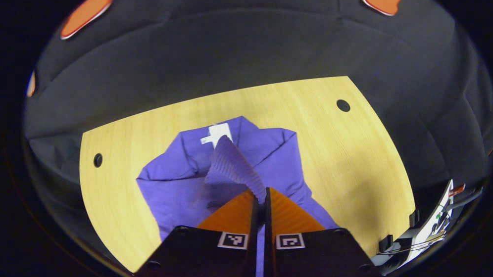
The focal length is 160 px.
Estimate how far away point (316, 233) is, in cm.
6.3
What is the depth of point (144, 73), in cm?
27.2
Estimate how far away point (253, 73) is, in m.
0.41
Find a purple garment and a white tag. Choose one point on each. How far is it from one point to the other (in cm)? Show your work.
Purple garment: pixel (186, 186), depth ~ 32.8 cm
White tag: pixel (219, 129), depth ~ 41.5 cm
Offset in the image plane ~ 16.8 cm
Depth offset = 41.5 - 32.8 = 8.7 cm
Straight-line distance = sqrt(offset in the image plane**2 + depth offset**2) = sqrt(16.8**2 + 8.7**2) = 18.9 cm
